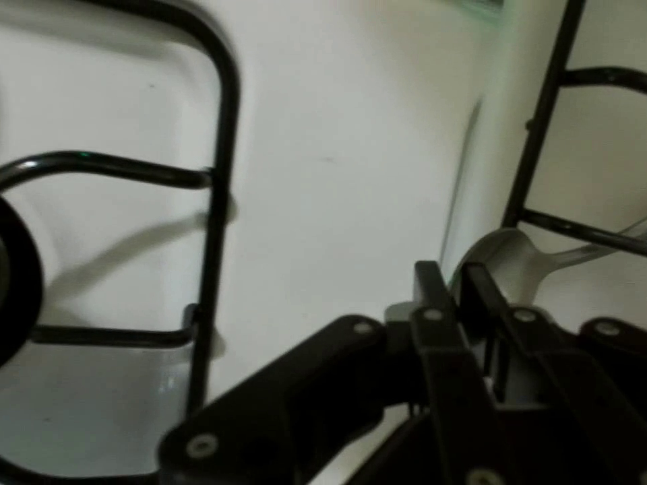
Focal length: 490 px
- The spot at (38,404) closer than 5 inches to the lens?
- No
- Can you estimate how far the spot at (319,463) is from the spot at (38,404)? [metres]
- ~0.161 metres
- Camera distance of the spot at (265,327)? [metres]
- ~0.214 metres
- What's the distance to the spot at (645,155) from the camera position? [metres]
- ~0.224 metres
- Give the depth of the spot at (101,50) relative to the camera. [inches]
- ~7.4 inches
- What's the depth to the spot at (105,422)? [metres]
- ~0.225 metres
